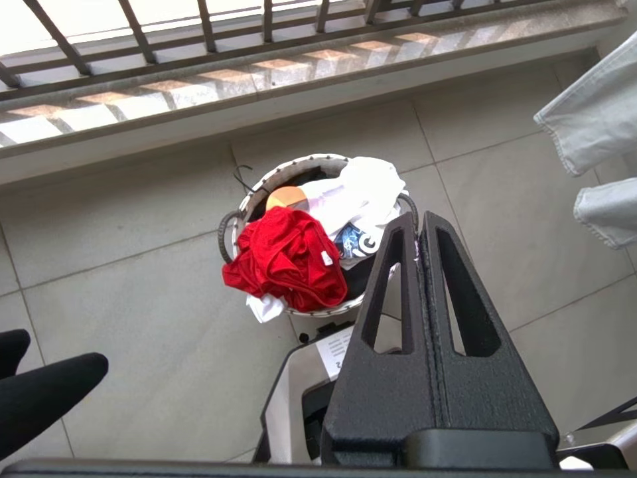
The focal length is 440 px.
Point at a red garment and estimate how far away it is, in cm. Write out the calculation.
Position in the image: (280, 267)
Edges: (238, 240), (342, 274)
Size in the image = sqrt((342 - 238)**2 + (274 - 240)**2) = 109 px
True size ~ 22.8 cm
Distance = focal length * true size / size in the image = 440 * 22.8 / 109 = 92.0 cm
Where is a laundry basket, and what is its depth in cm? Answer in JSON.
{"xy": [330, 163], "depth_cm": 100.6}
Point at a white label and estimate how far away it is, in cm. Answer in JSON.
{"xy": [333, 346], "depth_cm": 104.2}
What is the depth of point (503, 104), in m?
1.55
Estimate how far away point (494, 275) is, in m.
1.47
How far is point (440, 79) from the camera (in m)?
1.37
